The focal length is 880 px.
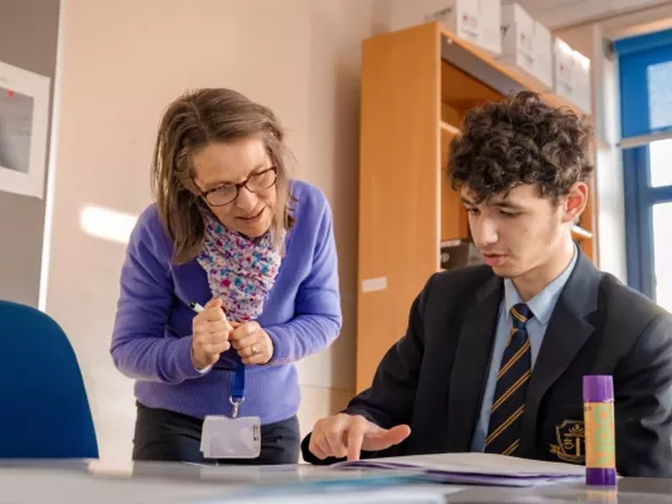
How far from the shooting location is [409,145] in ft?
10.2

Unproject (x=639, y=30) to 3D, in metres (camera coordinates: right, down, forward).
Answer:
(1.34, -0.98, 3.87)

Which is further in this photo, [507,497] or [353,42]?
[353,42]

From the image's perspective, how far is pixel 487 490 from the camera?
662 mm

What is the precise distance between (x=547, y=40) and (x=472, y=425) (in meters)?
2.60

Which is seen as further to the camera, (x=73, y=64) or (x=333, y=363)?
(x=333, y=363)

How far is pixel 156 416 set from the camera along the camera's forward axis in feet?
5.18

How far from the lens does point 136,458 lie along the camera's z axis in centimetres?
159

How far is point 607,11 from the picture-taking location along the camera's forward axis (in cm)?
378

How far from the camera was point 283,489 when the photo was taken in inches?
18.8

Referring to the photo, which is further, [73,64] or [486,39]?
[486,39]

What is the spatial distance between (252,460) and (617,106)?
298 centimetres

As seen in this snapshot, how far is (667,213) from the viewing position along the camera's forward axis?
3.79 metres

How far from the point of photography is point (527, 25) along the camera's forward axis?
134 inches

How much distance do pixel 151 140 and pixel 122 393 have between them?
0.72 metres

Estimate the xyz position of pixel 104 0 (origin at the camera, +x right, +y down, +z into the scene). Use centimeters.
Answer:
(-64, -69, 240)

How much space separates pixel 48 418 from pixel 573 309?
2.73 ft

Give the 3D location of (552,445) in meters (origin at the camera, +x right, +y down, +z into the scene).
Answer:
(0.29, 0.26, 1.17)

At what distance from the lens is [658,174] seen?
3858 mm

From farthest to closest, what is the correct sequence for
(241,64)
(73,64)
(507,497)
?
1. (241,64)
2. (73,64)
3. (507,497)

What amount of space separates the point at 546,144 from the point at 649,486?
727 mm

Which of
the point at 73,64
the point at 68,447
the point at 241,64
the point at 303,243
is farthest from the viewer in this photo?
the point at 241,64

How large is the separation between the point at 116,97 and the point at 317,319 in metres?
1.08
